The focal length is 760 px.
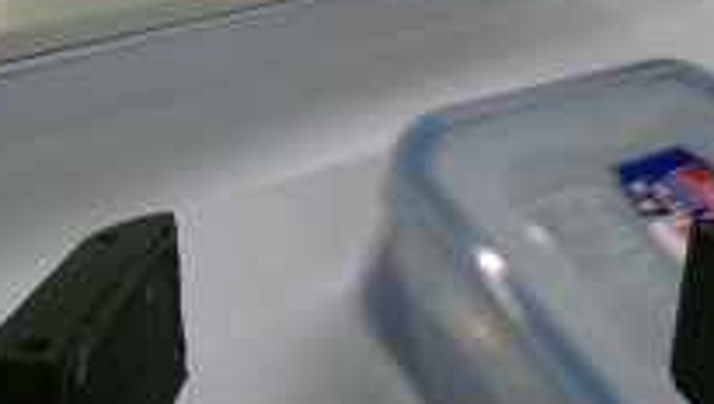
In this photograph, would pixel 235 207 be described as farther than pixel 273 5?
No

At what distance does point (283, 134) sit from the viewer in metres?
0.221

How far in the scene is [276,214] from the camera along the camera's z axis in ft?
0.657

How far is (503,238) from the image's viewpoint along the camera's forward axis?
146 millimetres

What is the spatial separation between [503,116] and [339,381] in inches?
2.77

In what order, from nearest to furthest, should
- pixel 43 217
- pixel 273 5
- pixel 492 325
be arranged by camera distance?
pixel 492 325 < pixel 43 217 < pixel 273 5

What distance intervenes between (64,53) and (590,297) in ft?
0.505

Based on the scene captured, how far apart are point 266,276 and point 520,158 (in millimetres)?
68

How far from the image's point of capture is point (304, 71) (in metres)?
0.243

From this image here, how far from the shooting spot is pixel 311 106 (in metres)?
0.233

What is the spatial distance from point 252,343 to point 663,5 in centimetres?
27.2

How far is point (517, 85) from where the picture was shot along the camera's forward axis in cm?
27.5

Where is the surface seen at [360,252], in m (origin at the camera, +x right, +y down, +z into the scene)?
(0.001, 0.014, 0.200)

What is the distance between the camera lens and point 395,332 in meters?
0.178

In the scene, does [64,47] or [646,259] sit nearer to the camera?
[646,259]

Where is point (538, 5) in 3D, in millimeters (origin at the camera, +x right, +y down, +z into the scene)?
(74, -80, 317)

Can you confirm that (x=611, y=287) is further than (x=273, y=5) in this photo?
No

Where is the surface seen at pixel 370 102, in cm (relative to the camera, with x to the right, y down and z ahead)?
(0.4, -3.1, 24.3)

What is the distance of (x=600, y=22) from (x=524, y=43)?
0.165 feet

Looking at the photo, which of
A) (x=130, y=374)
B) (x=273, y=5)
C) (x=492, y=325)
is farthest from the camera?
(x=273, y=5)

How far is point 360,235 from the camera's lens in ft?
0.670

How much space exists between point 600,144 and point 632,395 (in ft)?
0.212

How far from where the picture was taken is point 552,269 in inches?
5.68
